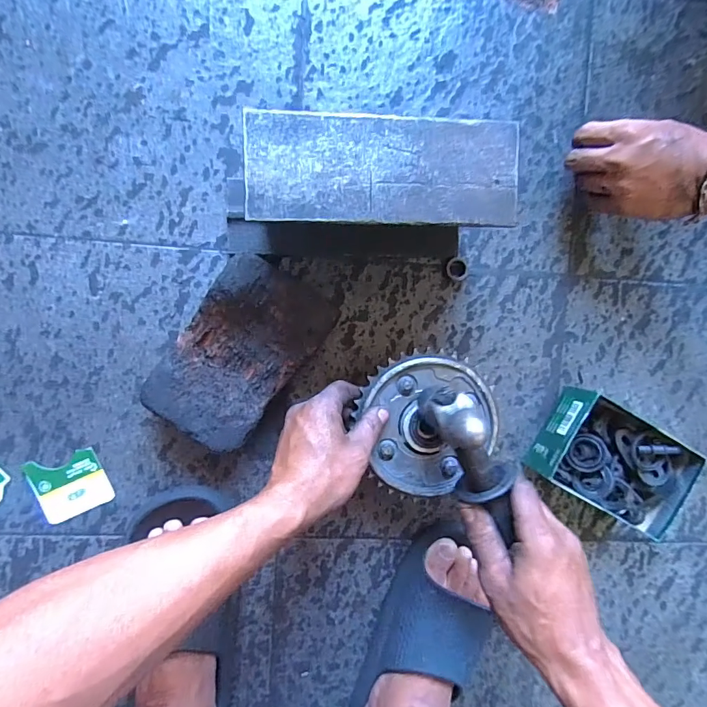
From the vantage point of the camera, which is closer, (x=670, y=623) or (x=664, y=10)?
(x=664, y=10)

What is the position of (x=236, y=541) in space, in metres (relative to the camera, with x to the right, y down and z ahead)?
(-0.078, 0.125, 0.289)

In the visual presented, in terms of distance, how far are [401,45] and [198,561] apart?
1.617 ft

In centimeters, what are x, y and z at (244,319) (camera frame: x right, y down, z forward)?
(-10.3, -3.2, 40.7)

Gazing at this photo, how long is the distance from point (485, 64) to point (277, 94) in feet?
0.707

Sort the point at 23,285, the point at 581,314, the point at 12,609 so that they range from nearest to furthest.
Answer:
the point at 12,609 < the point at 23,285 < the point at 581,314

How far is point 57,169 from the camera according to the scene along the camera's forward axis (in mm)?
420

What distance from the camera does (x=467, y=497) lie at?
0.336m

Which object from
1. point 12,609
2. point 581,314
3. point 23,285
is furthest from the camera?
point 581,314

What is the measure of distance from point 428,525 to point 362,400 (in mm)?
180

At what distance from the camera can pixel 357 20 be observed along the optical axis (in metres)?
0.432

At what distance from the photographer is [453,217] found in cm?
31.1

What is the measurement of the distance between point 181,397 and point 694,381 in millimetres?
551

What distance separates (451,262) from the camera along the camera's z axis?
45.3 centimetres

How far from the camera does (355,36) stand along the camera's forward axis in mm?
433

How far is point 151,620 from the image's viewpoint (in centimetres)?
24.4

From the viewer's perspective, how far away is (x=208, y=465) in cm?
45.2

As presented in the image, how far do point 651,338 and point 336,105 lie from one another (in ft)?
1.392

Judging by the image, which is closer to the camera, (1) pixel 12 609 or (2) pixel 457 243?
(1) pixel 12 609

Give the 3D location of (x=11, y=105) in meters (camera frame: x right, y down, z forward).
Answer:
(-0.325, -0.236, 0.411)

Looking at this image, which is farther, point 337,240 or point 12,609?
point 337,240

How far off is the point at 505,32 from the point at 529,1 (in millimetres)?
41

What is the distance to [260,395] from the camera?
0.418m
